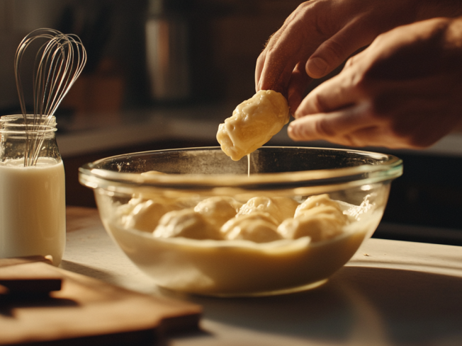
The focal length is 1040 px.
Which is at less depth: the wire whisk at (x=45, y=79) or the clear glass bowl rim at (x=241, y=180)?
the clear glass bowl rim

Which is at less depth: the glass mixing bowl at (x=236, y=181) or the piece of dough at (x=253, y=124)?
the glass mixing bowl

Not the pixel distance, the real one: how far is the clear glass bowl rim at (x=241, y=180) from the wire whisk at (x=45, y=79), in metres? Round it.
approx 0.29 metres

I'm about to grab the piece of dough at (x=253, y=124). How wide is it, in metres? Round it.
My estimate is 0.04 metres.

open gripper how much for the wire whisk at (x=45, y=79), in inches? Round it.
The wire whisk at (x=45, y=79): about 2 inches.

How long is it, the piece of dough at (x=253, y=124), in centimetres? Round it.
Approximately 7 centimetres.

